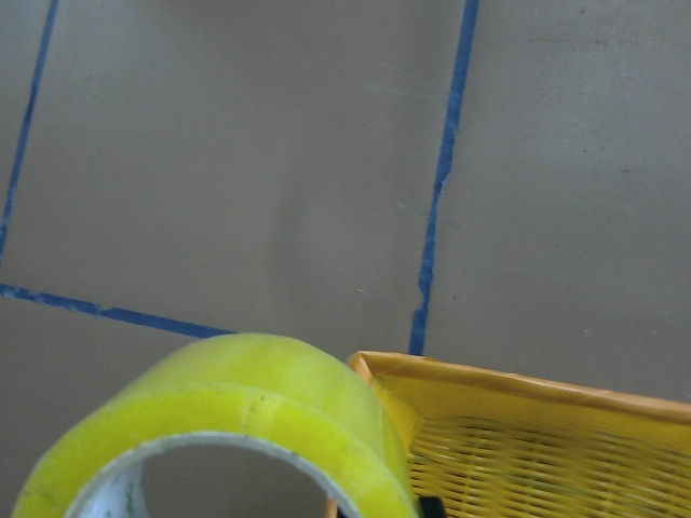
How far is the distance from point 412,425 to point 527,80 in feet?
0.817

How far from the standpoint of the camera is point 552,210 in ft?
1.092

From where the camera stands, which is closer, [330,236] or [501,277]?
[501,277]

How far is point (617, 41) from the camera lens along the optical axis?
1.102 feet

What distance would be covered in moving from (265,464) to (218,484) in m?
0.041

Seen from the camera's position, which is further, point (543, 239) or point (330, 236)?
point (330, 236)

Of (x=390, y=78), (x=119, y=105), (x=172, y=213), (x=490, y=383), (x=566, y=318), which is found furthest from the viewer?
(x=119, y=105)

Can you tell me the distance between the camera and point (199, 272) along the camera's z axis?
15.85 inches

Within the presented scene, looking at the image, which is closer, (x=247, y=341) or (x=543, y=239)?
(x=247, y=341)

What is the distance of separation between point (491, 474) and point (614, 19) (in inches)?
12.30

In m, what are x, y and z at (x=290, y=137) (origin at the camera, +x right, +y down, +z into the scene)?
(-0.044, -0.095, 0.396)

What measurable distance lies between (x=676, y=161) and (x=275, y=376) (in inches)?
12.38

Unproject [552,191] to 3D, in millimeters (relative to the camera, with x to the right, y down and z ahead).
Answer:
(138, -44, 335)

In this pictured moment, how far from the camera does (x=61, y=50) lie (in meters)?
0.480

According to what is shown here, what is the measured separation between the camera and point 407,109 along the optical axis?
37.2cm

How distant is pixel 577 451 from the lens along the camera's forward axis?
0.300 metres

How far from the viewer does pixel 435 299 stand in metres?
0.347

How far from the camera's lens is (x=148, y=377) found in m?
0.119

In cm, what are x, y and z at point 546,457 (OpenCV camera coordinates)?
(12.2, 12.2, 30.4)

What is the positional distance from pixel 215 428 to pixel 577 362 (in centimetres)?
27.6

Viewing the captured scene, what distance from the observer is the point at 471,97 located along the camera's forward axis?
0.359 metres

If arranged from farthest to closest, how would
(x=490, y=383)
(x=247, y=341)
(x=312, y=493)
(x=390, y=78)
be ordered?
(x=390, y=78) > (x=312, y=493) > (x=490, y=383) > (x=247, y=341)

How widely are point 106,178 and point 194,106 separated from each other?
0.340ft
